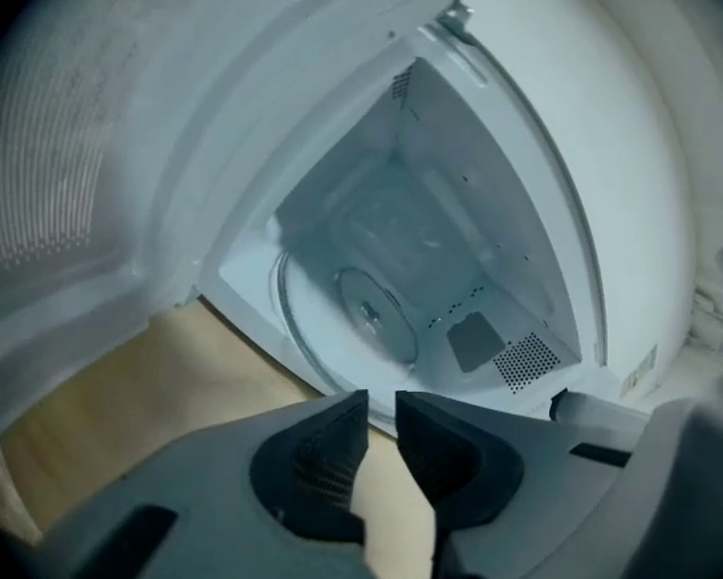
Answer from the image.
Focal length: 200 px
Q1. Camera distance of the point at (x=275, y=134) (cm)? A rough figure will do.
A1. 7 cm

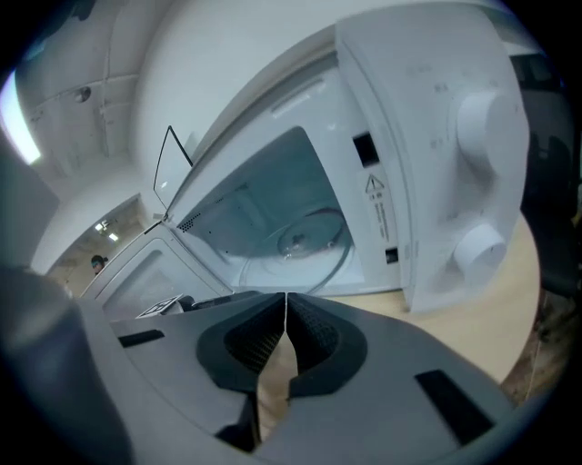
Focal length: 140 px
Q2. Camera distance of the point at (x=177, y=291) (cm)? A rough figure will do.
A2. 21 cm

